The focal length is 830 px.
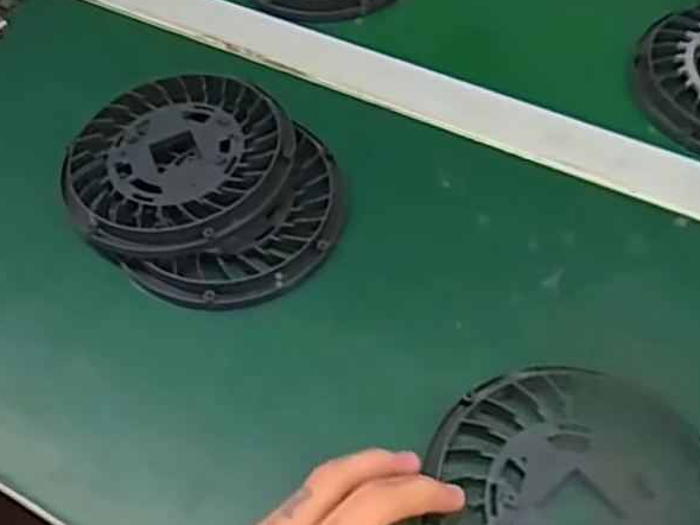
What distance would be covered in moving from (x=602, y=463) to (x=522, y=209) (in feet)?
0.48

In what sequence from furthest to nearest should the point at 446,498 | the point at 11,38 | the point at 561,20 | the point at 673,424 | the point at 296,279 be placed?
the point at 561,20 → the point at 11,38 → the point at 296,279 → the point at 673,424 → the point at 446,498

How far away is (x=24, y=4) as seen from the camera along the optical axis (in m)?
0.58

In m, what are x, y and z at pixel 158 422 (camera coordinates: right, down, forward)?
(-0.096, 0.079, 0.408)

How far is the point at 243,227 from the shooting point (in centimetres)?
44.0

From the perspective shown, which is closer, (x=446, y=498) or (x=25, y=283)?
(x=446, y=498)

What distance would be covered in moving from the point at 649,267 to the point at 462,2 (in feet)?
2.50

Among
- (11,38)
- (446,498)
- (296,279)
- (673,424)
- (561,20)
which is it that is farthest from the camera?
(561,20)

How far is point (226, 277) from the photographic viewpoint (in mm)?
434

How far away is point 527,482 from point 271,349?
13.4 cm

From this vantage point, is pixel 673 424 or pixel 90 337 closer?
pixel 673 424

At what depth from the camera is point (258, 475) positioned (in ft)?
1.27

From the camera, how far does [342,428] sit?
0.41 meters

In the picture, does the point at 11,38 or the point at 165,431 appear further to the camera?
the point at 11,38

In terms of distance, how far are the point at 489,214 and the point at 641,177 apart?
9.0cm

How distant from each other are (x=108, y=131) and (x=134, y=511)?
0.22 meters

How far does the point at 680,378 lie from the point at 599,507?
0.281 ft

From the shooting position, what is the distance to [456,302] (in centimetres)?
43.9

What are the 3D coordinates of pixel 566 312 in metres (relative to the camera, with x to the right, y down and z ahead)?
(0.109, 0.025, 0.441)

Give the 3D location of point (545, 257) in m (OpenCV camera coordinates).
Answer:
(0.103, -0.003, 0.457)

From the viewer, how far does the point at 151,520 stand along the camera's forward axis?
376 millimetres

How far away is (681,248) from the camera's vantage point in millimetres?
460

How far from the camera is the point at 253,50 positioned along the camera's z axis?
21.58 inches
